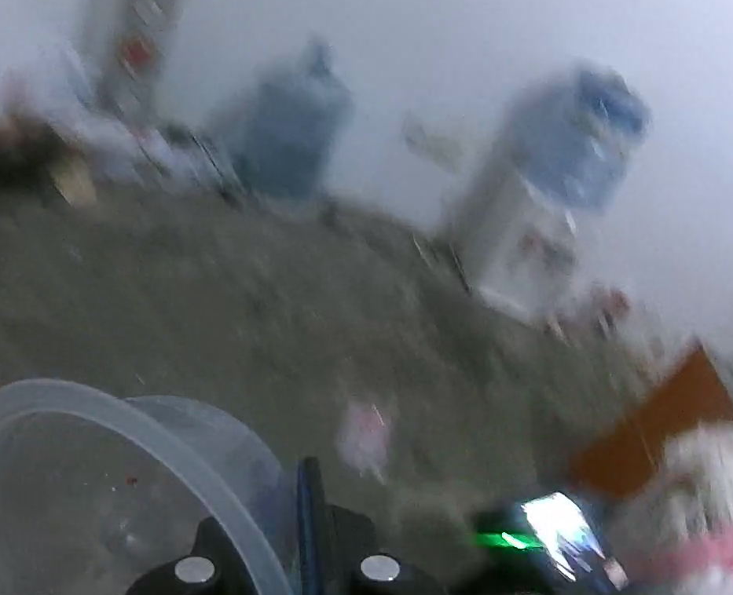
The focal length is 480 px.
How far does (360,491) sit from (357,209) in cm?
94.3

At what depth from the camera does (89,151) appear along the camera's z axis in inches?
39.17

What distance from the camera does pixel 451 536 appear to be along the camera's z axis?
68.1cm

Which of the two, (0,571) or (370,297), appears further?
(370,297)

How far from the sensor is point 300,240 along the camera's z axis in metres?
1.18

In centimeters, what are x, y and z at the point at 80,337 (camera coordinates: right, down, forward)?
(-44.4, 5.4, 67.2)

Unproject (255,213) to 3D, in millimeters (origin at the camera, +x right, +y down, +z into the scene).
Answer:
(-273, -215, 1203)

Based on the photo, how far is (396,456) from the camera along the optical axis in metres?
0.76

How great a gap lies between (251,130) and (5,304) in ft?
2.35

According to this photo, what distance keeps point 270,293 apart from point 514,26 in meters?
0.95

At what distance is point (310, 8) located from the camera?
1112mm

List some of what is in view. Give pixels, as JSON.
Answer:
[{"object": "clear bowl", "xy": [119, 508]}]

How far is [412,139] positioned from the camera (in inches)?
51.80

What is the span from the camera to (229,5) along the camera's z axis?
3.606ft

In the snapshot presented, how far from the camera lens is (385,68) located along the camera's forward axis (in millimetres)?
1202

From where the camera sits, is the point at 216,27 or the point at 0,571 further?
the point at 216,27

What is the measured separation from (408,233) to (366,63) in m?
0.53
